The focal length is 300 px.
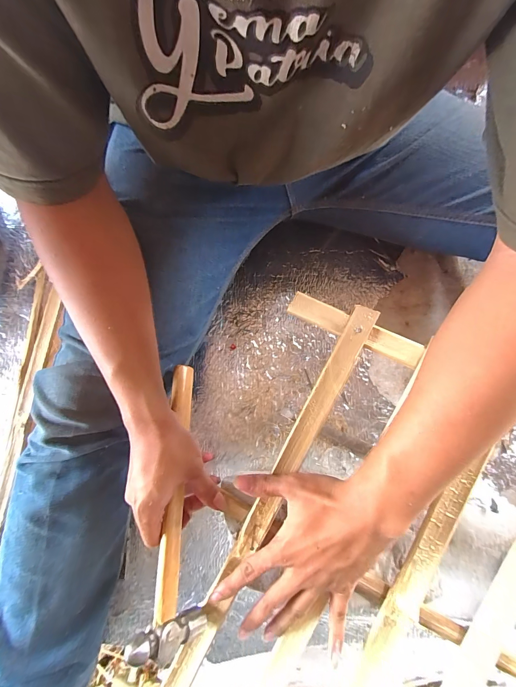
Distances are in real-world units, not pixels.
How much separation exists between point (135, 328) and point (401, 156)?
0.354m

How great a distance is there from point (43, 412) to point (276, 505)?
0.262 meters

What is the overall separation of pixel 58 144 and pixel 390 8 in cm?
23.8

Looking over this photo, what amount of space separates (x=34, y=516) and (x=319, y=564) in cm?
31.1

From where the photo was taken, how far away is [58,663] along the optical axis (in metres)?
0.347

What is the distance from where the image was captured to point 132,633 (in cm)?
40.7

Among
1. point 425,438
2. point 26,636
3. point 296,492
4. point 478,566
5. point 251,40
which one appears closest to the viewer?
point 251,40

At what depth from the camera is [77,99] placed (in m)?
0.218

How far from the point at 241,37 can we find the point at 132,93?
81 mm

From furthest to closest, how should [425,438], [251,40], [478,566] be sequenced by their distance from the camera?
[478,566]
[425,438]
[251,40]

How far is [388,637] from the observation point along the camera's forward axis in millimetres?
287

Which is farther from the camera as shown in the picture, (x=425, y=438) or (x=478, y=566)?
(x=478, y=566)

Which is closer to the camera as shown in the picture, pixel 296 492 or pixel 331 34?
pixel 331 34

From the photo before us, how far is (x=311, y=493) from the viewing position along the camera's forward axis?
28.1cm

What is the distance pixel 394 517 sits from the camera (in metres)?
0.243

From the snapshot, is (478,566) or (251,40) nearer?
(251,40)

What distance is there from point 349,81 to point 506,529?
510 millimetres

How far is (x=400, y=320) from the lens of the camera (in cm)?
45.9

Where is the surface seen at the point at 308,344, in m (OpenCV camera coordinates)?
(0.077, 0.001, 0.455)

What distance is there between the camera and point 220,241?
1.205 feet

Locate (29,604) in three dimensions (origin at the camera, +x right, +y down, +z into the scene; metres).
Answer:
(-0.257, 0.293, 0.338)

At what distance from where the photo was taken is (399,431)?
246mm

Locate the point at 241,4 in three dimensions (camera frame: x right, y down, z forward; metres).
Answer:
(-0.009, -0.196, 0.174)
